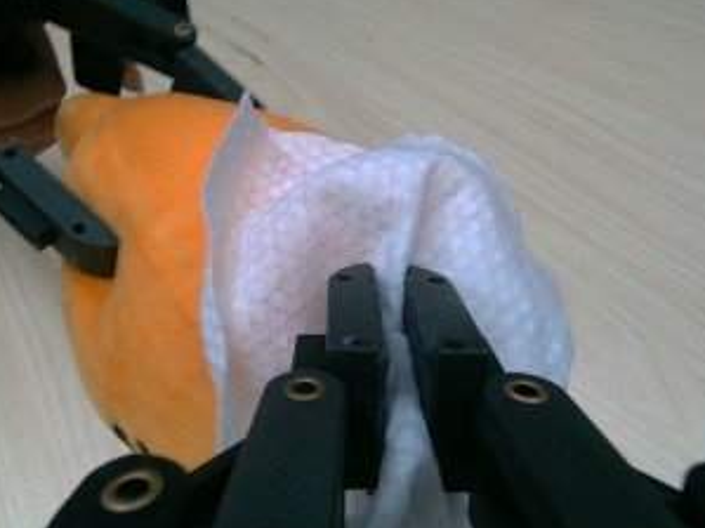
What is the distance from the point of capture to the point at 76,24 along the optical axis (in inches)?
6.66

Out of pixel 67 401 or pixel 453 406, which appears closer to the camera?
pixel 453 406

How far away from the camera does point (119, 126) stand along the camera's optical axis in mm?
144

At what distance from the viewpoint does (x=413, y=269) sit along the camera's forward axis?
113mm

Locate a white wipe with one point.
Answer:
(366, 222)

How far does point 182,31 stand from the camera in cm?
16.6

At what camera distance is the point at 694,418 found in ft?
0.62

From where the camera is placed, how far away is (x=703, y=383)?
0.645 feet

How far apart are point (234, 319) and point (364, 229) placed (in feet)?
0.12

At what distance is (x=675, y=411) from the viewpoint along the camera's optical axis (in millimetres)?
190

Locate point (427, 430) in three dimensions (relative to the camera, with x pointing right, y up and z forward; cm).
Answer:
(1.2, -2.6, 7.9)

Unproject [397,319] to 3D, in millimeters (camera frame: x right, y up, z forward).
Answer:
(9, -11, 105)

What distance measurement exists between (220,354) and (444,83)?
0.29m

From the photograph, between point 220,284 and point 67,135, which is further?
point 67,135

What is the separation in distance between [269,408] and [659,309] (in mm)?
207

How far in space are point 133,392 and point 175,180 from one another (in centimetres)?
5.2

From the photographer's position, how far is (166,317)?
0.11m

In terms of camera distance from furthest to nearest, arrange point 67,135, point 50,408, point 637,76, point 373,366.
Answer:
point 637,76
point 50,408
point 67,135
point 373,366
